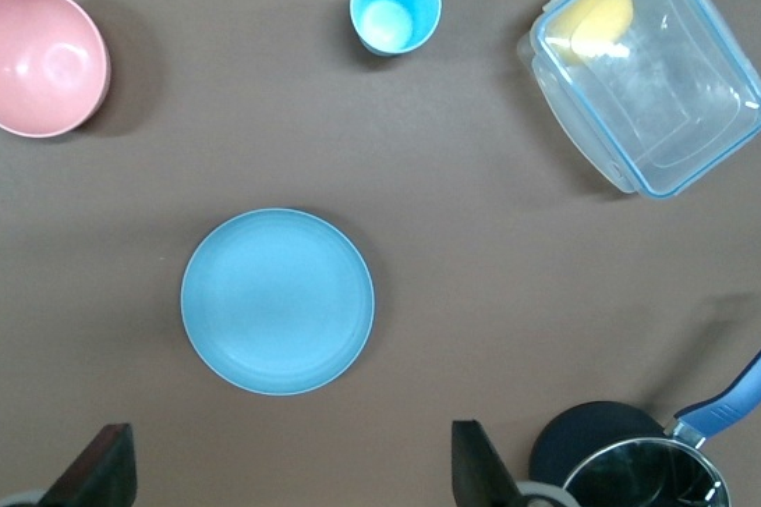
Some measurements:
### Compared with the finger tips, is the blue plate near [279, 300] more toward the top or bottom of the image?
top

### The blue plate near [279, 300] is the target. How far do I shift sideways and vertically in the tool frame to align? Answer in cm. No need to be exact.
4 left and 6 down

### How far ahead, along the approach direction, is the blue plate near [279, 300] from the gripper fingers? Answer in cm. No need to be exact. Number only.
41

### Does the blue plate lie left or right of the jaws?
left

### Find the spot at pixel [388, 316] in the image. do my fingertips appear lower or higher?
lower

